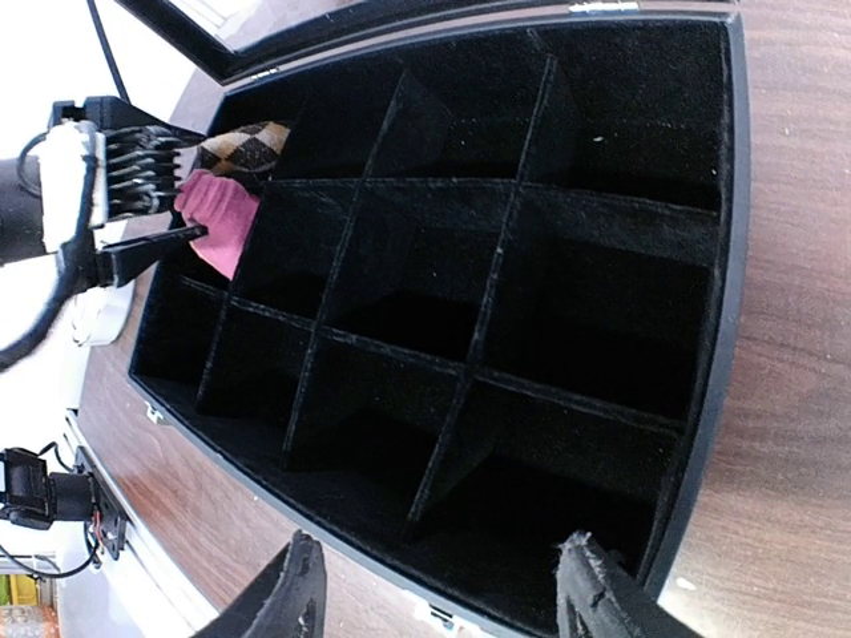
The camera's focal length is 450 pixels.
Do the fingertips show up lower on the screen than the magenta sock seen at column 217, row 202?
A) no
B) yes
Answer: B) yes
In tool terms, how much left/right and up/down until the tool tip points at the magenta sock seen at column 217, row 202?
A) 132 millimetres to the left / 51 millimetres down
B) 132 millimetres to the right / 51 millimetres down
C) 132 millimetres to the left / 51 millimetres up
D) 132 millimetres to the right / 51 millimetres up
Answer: C) 132 millimetres to the left / 51 millimetres up
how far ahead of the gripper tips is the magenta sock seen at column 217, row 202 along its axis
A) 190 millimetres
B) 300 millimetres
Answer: A) 190 millimetres
